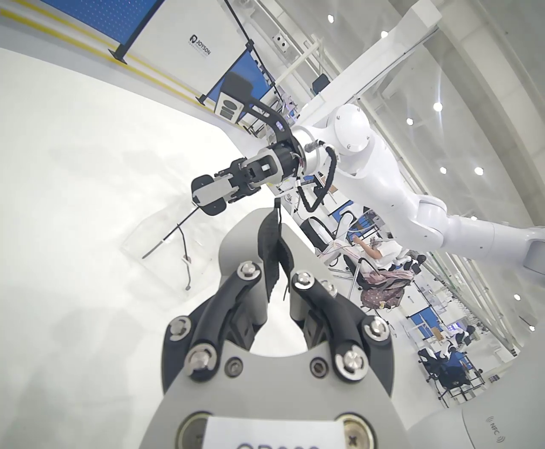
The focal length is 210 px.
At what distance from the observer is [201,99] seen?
3.260 metres

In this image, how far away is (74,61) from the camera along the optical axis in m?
1.411

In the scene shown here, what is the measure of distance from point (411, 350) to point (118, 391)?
5308 mm

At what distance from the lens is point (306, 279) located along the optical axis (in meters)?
0.086

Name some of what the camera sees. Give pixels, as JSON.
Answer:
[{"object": "black strip", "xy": [276, 208]}]

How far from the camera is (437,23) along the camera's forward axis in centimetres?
265.2

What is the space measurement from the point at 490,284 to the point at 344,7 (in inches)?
260.01

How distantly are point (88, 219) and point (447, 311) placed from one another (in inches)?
241.22

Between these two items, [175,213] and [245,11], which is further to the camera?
[245,11]

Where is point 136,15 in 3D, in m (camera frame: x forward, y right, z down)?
(1.717, -1.315, -1.965)

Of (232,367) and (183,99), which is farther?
(183,99)

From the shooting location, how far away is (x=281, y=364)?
0.193 feet

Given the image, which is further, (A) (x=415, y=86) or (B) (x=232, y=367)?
(A) (x=415, y=86)

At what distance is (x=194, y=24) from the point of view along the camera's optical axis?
2.168m

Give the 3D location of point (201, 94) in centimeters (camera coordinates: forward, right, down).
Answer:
(318.2, -119.8, -209.3)

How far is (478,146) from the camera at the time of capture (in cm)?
353.5

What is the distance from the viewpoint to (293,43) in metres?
4.127

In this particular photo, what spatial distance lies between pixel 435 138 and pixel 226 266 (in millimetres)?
5494
